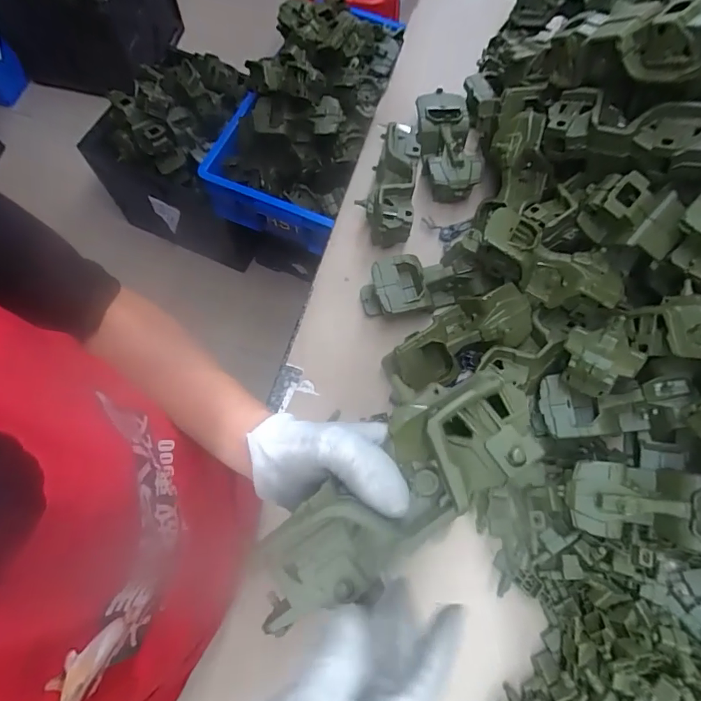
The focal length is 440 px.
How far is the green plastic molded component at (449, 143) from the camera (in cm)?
67.8
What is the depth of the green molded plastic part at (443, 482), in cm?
24.0
